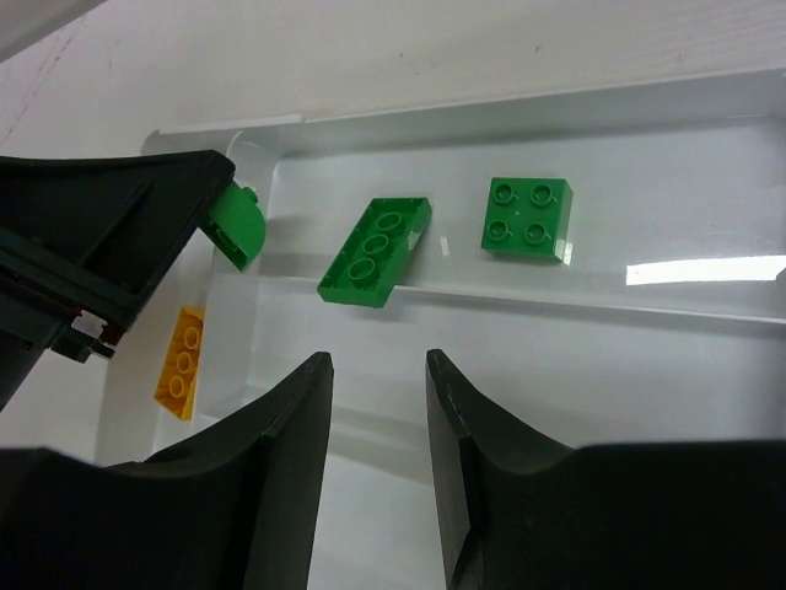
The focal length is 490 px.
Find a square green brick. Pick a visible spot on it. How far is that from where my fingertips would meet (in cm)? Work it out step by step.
Where the fingertips would meet: pixel (378, 361), depth ≈ 14.9 cm
Square green brick: pixel (528, 212), depth ≈ 20.0 cm
Ahead = object depth - fingertip depth = 20.0 - 14.9 = 5.1 cm
Right of the fingertips ≈ 6.0 cm
Down from the fingertips ≈ -5.5 cm
Distance = √(ahead² + right² + down²) = √(5.1² + 6.0² + (-5.5)²) = 9.6 cm
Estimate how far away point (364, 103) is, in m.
0.276
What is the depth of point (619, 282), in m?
0.200
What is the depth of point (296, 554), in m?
0.096
